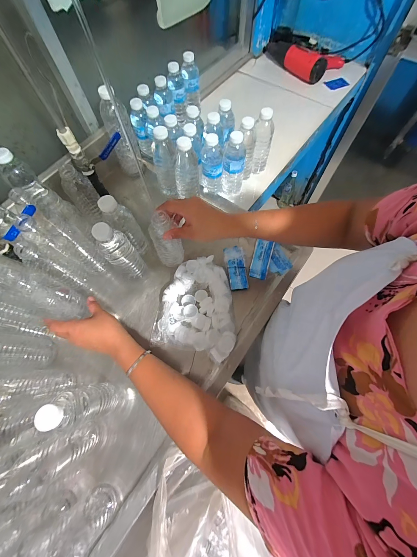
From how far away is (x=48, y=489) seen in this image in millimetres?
408

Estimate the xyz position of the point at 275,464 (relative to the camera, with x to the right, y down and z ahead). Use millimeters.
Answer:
(63, 173, 210)

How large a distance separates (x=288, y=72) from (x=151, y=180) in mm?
698

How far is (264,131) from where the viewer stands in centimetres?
59.8

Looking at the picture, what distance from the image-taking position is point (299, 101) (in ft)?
2.701

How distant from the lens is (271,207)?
1.644m

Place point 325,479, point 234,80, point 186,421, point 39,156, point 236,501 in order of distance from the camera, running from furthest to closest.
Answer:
point 234,80 > point 39,156 > point 186,421 > point 236,501 > point 325,479

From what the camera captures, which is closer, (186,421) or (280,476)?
(280,476)

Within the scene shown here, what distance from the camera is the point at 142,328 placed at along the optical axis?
0.500 meters

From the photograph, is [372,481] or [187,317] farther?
[187,317]

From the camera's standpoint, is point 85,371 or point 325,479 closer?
point 325,479

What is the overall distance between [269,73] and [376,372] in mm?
1120

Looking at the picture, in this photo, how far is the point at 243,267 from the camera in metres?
0.533

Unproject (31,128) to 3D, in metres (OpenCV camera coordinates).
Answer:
(-0.425, -0.359, 0.540)

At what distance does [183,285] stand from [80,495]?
431 millimetres

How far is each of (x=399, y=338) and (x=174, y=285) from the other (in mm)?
399

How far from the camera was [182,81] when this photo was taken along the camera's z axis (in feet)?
2.210

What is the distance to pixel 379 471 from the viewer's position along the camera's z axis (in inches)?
5.96

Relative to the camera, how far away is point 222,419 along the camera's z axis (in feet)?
0.982

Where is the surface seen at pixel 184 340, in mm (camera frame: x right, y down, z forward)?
(-49, 126, 458)

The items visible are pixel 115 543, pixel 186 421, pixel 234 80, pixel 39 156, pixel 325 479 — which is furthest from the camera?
pixel 234 80

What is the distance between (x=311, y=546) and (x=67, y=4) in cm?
85.3

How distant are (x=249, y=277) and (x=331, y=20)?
1071 mm
